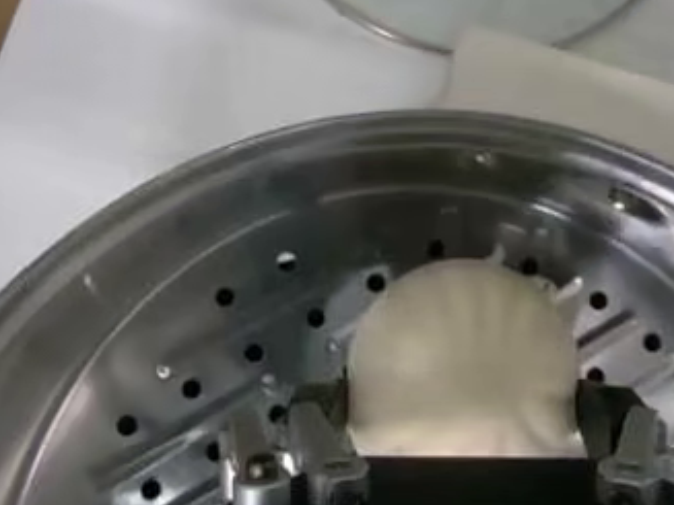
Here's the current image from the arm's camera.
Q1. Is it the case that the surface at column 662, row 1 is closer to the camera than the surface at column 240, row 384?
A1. no

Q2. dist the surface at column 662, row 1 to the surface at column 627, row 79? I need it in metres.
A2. 0.250m

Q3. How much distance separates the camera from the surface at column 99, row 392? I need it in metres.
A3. 0.244m

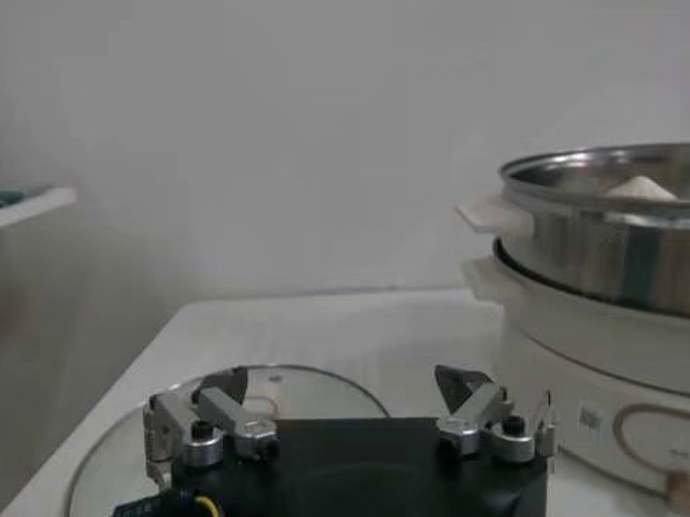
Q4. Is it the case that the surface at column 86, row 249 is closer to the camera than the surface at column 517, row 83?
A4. no

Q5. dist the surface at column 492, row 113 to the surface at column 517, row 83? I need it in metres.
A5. 0.050m

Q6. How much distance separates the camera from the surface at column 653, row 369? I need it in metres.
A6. 0.321m

